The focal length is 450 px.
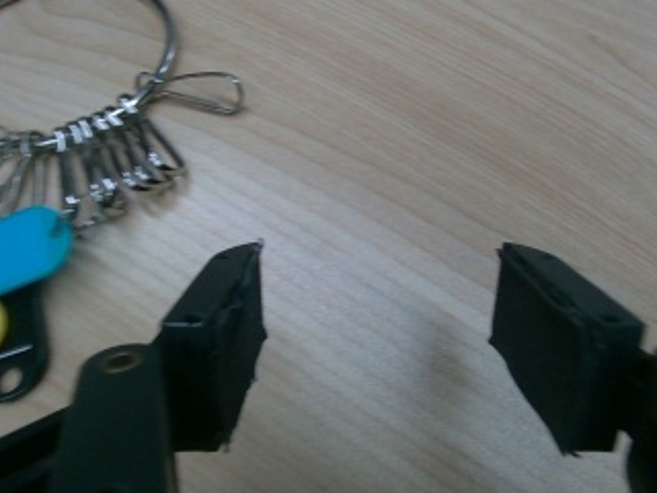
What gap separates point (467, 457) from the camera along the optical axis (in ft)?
0.387

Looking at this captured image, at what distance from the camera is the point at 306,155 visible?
0.154m

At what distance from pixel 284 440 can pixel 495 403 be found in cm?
5.9

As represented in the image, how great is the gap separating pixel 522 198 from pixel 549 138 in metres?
0.028

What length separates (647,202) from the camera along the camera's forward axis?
0.147 m

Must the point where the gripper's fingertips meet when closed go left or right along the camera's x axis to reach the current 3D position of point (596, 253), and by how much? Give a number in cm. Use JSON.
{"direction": "right", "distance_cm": 7.4}

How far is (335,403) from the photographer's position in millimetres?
123

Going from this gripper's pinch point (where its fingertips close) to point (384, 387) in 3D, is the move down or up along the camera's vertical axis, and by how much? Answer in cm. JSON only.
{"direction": "down", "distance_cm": 3.3}

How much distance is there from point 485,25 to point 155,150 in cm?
13.7

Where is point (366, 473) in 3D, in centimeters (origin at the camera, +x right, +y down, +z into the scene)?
(1.0, 6.0, 11.6)

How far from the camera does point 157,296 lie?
0.134 m

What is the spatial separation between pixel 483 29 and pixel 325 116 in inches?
3.03

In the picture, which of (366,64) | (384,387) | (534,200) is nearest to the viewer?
(384,387)

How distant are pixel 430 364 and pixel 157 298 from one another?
0.270 feet

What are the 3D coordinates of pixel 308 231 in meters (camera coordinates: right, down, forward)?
(-0.006, -0.005, 0.143)

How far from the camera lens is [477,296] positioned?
0.442 ft

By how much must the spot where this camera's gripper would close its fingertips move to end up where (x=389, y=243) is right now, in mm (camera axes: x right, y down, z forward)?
(7, -7, 29)

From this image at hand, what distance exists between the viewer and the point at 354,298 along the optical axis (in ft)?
0.441

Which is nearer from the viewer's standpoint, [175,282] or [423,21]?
[175,282]

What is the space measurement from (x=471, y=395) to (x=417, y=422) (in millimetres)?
17

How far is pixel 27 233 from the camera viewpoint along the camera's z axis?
0.127 metres

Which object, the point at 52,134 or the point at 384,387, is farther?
the point at 52,134

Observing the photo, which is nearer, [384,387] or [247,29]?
[384,387]

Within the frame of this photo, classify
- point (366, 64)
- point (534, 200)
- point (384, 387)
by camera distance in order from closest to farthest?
point (384, 387), point (534, 200), point (366, 64)

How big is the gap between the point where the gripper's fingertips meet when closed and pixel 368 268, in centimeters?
2.6

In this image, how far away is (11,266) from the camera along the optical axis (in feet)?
0.408

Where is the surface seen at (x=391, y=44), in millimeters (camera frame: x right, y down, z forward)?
(25, -79, 173)
